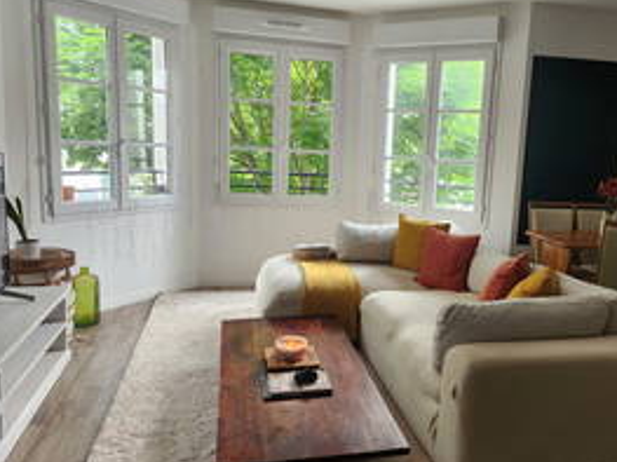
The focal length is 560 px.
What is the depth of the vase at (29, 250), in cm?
343.0
